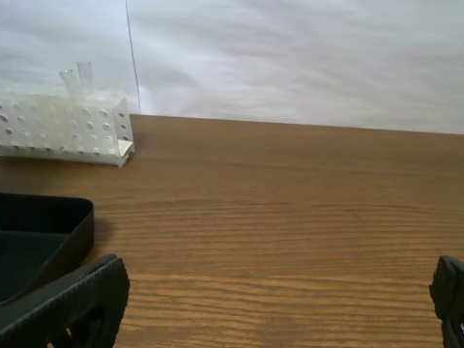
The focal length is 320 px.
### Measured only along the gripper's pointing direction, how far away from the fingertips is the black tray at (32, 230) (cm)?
19.1

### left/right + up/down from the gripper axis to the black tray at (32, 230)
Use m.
0.268 to the left, 0.136 down

